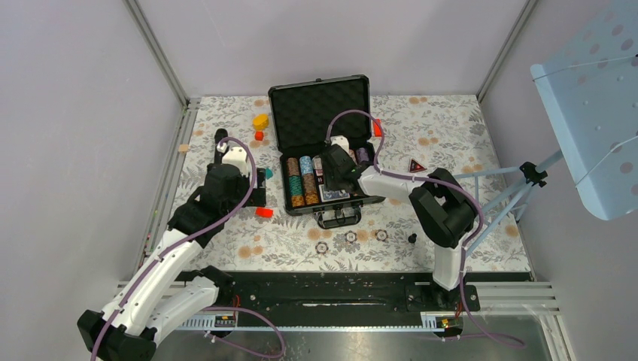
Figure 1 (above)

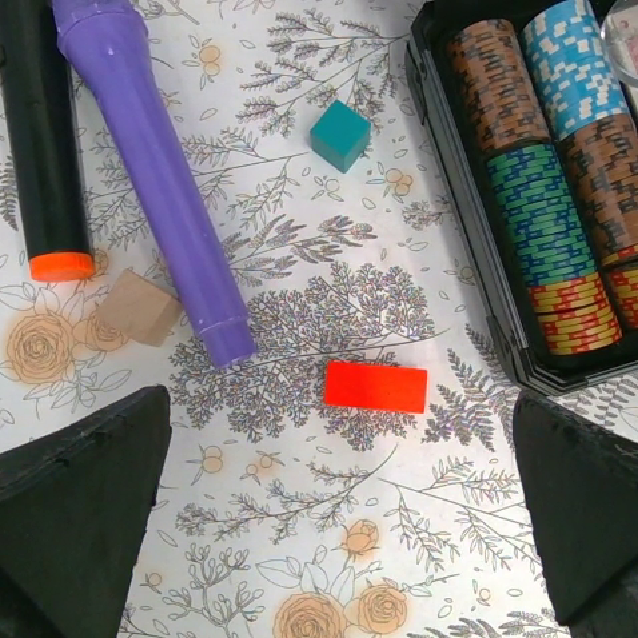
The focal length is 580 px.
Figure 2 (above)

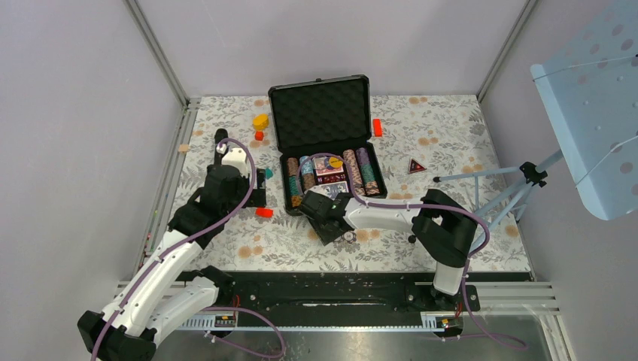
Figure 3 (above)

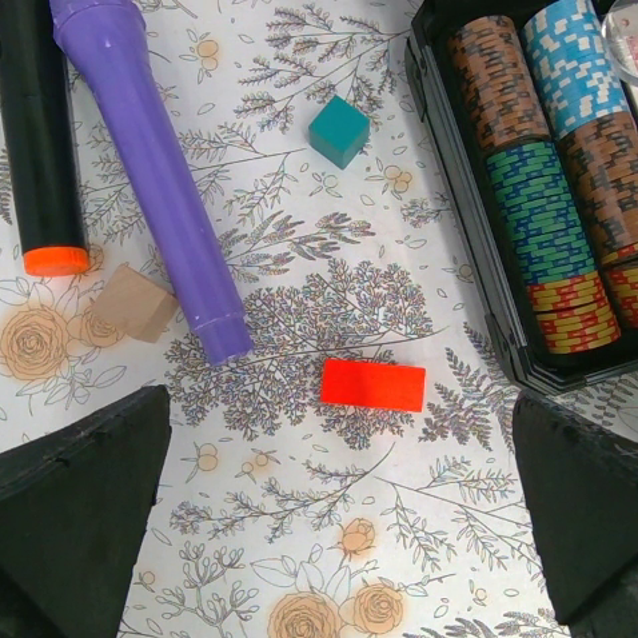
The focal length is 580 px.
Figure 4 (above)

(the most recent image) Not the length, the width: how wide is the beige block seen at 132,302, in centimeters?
3.8 centimeters
